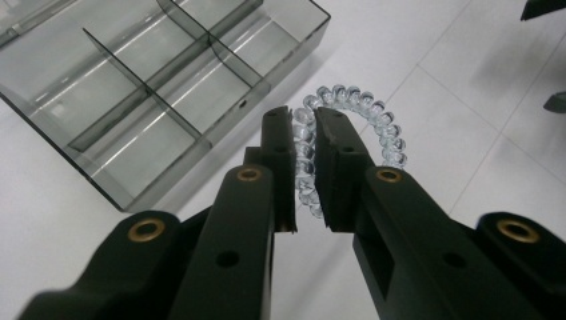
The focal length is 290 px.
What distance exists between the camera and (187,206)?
0.20m

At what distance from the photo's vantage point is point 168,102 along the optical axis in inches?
8.40

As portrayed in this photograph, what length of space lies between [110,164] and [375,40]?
0.24m

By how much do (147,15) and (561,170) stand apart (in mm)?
368

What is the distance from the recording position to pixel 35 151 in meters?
0.19

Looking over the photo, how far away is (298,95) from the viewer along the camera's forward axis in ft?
0.76

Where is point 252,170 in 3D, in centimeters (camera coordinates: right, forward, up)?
(-0.9, 8.4, -0.3)

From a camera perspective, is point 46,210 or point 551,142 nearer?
point 46,210

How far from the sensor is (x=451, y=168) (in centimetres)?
23.4

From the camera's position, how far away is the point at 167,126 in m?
0.21

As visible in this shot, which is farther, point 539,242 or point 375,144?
point 375,144

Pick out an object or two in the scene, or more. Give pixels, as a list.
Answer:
- clear spiral hair tie [354,120]

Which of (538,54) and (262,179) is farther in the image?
(538,54)

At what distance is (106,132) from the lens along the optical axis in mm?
198

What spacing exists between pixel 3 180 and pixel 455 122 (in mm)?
337

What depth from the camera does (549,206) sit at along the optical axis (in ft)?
0.78

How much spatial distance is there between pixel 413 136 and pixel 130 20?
0.24 m

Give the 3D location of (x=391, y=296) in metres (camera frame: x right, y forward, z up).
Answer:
(0.025, 0.067, -0.032)
